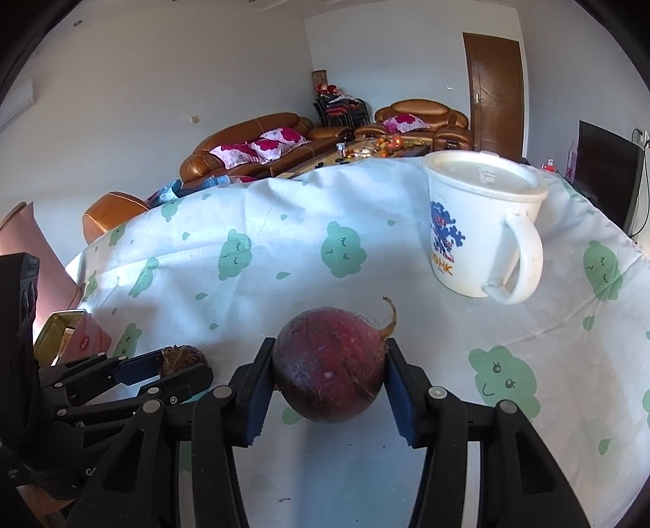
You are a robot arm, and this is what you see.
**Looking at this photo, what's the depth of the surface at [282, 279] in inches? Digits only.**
9.0

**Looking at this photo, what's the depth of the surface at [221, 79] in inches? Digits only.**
82.5

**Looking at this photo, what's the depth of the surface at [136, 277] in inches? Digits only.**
11.0

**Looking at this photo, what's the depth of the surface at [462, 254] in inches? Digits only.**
6.1

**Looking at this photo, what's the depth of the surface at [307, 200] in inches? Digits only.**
10.3

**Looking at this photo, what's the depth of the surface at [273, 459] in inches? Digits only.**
4.3

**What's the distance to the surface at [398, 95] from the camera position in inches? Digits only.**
117.1

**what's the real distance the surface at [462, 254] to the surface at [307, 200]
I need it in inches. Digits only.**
6.8

